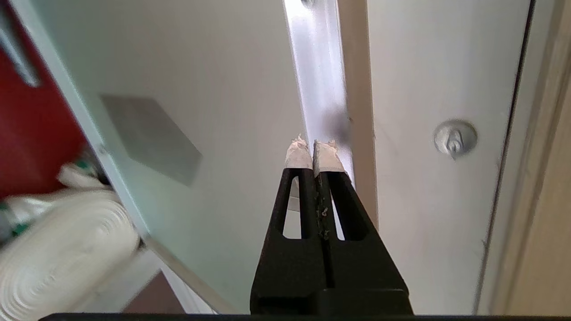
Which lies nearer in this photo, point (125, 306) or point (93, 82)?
point (93, 82)

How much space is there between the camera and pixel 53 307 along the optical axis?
0.557 meters

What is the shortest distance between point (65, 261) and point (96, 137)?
0.834 feet

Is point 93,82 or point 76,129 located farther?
point 76,129

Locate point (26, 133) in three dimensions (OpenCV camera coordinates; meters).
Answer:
(-0.546, -0.061, 0.603)

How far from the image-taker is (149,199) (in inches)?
22.67

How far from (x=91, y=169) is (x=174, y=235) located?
0.271 meters

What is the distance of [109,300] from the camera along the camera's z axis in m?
0.615

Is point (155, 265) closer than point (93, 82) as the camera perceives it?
No

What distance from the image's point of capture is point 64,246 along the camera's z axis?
0.569 meters

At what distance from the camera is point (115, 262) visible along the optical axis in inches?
25.51

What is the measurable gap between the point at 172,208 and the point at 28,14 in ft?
1.304

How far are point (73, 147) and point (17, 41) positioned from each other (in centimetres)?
24.4

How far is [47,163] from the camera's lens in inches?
25.19

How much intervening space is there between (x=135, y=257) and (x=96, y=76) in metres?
0.430

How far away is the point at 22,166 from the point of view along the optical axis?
23.62 inches

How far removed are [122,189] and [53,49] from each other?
0.941ft

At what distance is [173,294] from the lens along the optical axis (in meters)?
0.764

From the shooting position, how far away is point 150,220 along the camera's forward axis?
63.3 centimetres

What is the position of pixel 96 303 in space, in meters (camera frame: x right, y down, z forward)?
(-0.392, 0.287, 0.590)

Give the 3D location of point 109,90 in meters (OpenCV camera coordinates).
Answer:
(-0.274, -0.111, 0.445)
